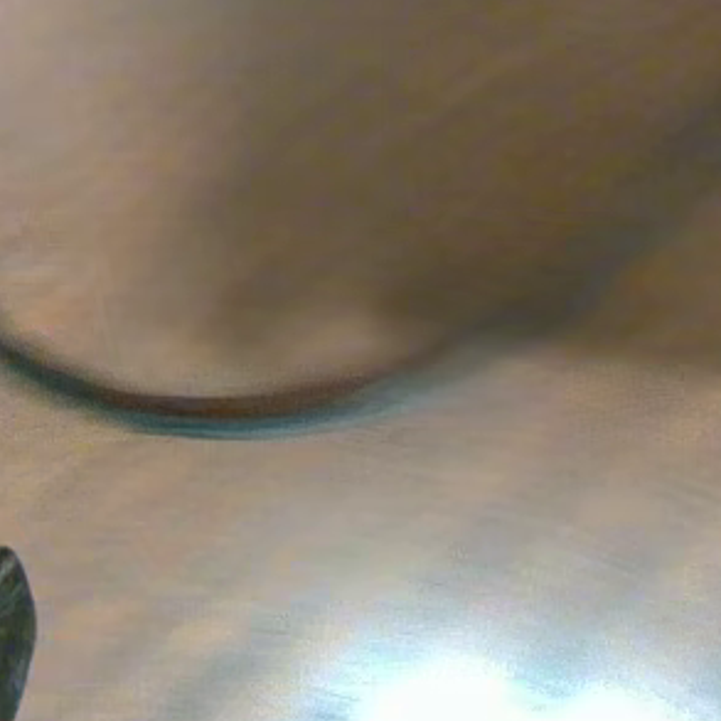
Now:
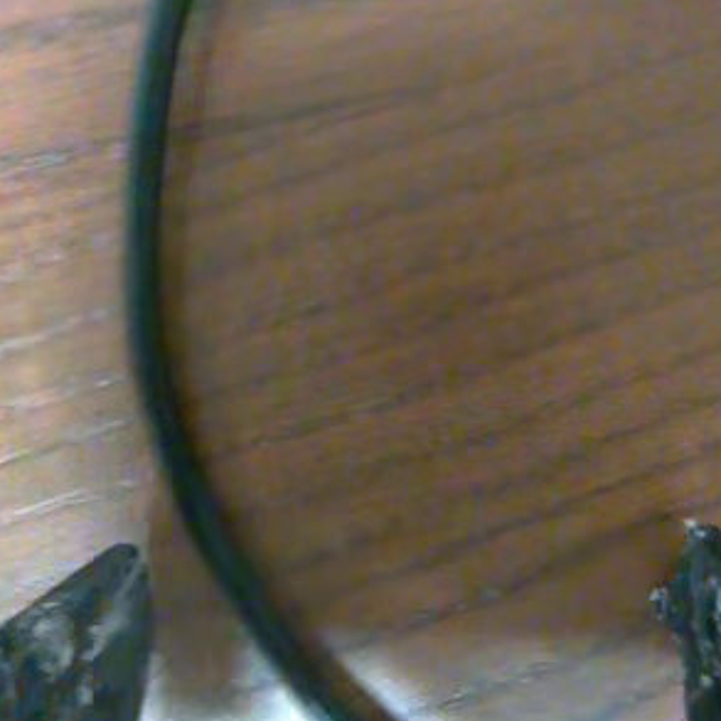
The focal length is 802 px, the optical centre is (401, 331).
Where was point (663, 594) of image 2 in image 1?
on the gripper
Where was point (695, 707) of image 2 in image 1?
on the gripper
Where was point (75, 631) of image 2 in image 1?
on the gripper
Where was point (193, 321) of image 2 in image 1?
out of view
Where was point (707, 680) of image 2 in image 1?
on the gripper
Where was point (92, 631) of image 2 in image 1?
on the gripper
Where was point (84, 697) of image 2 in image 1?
on the gripper
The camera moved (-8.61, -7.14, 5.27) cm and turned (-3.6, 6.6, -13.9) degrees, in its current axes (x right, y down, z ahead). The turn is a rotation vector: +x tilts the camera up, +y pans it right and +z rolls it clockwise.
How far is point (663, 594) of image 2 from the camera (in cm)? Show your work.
In image 1: it moves with the camera, so can't triangulate
Depth by eye ≈ 9.8 cm
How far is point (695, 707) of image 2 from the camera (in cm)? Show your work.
In image 1: it moves with the camera, so can't triangulate
Depth by eye ≈ 8.6 cm
